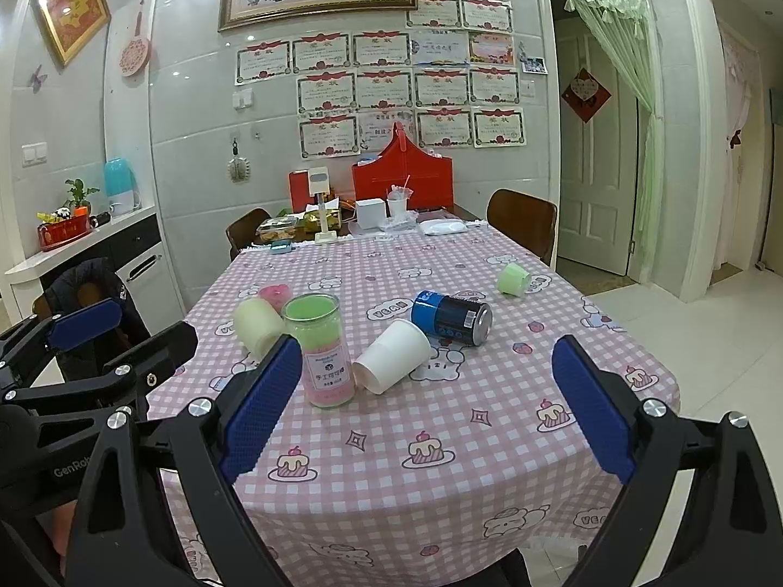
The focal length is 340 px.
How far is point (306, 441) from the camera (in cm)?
31.7
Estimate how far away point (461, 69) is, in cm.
145.0
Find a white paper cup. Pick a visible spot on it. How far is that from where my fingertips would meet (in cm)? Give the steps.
Where the fingertips would meet: at (428, 339), depth ≈ 12.9 cm
White paper cup: at (393, 355), depth ≈ 39.7 cm
Forward = object depth - fingertip depth = 39.7 - 12.9 = 26.8 cm
Right of the fingertips ≈ -4.0 cm
Down from the fingertips ≈ 9.7 cm
Distance = √(forward² + right² + down²) = √(26.8² + (-4.0)² + 9.7²) = 28.8 cm
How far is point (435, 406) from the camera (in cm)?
37.2
